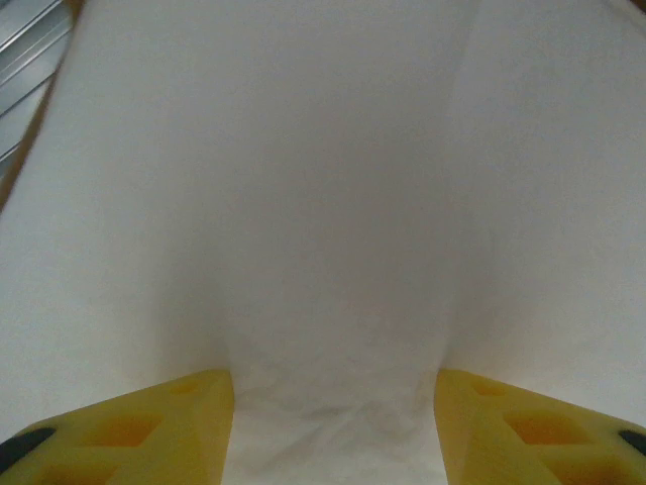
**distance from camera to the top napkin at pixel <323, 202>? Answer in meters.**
approx. 0.082 m

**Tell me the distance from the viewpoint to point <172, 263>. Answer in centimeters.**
approx. 8.7 cm

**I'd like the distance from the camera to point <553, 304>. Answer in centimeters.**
approx. 9.0 cm

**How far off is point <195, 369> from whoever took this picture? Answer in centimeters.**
approx. 9.5 cm

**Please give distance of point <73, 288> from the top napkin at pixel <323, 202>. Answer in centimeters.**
approx. 6.1 cm

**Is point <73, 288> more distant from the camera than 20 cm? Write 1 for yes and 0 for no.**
0

